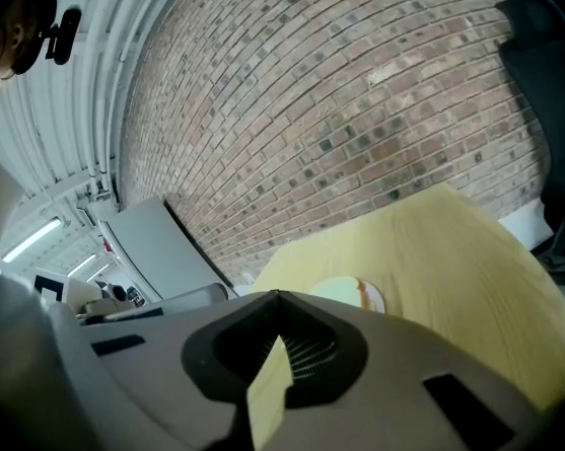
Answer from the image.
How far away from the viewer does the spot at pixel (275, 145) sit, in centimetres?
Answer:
63.6 centimetres.
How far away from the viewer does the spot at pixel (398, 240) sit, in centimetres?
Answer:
27.7 centimetres.
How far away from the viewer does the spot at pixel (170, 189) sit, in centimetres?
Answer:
116.5 centimetres.
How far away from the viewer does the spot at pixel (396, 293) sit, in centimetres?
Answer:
19.4 centimetres.
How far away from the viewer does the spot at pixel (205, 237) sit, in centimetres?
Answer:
129.5 centimetres.
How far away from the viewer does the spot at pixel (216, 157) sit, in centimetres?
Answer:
79.7 centimetres.
